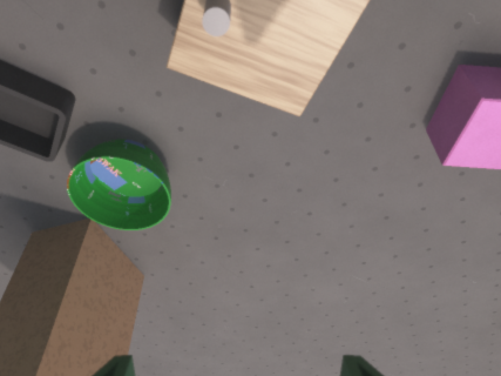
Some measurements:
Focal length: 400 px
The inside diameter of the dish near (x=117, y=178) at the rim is 6 cm.
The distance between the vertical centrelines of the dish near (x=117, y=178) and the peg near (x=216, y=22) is 13 cm.
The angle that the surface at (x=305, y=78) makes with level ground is 0°.
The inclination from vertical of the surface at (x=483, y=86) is 0°.
